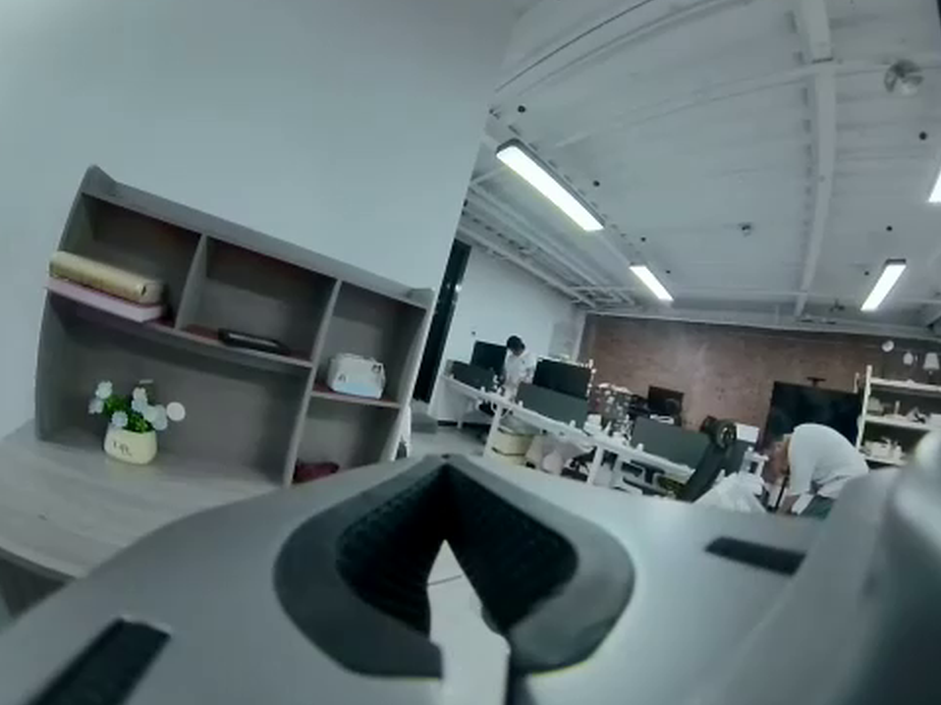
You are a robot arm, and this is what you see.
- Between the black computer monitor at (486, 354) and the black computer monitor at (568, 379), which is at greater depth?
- My answer is the black computer monitor at (486, 354).
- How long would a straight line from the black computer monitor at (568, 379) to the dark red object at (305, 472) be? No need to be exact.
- They're about 2.31 m apart.
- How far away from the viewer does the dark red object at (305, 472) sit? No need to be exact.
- Depth: 0.67 m.
